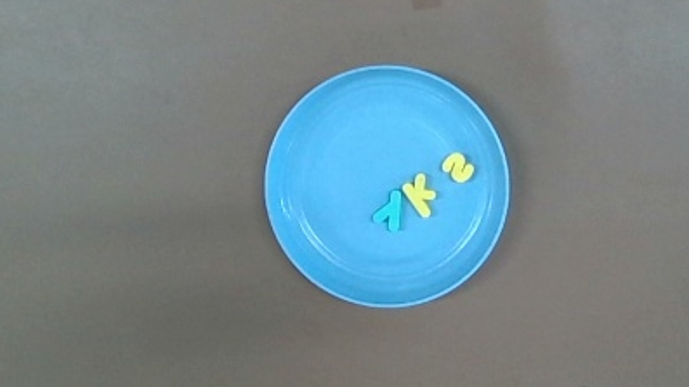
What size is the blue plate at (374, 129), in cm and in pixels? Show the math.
Real size: about 19.7 cm
Edge pixels: (266, 186), (509, 186)
Size in pixels = 509 - 266 = 243 px
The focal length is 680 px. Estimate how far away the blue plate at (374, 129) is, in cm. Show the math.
Distance from the camera = focal length * real size / size in pixels = 680 * 19.7 / 243 = 55.1 cm
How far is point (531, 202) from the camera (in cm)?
56.4
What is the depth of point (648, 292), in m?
0.57
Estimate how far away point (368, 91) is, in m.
0.55
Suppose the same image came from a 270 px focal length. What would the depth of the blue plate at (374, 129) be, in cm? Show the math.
Distance from the camera = focal length * real size / size in pixels = 270 * 19.7 / 243 = 21.9 cm
